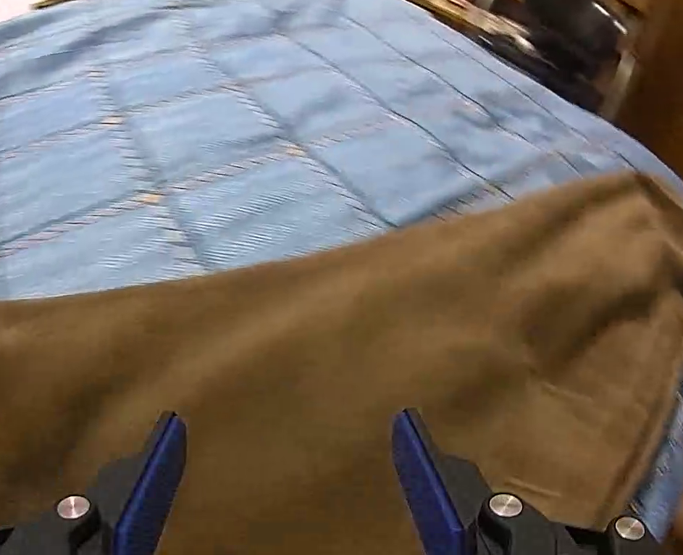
depth from camera for the dark chair at column 569, row 22
I need it in cm. Roughly is fine. Format: JSON
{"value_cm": 135}
How do the blue patterned cover at column 122, row 145 and point column 535, row 445 compare, which is closer to the camera? Format: JSON
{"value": "point column 535, row 445"}
What's the range from the camera to point column 659, row 245 in cm? Roughly is fine. Format: JSON
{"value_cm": 33}
which one closer to camera, point column 515, row 511 or point column 145, row 421? Format: JSON
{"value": "point column 515, row 511"}
Is point column 673, row 317 in front of point column 247, row 15, as seen from the camera? Format: JSON
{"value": true}
What is the true 3D distance from the dark chair at column 569, row 22 to the blue patterned cover at column 122, row 145 in cm? Roughly is fine. Format: JSON
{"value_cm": 172}
What's the depth to point column 467, row 361 in cm? Roughly is fine. Format: JSON
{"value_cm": 22}
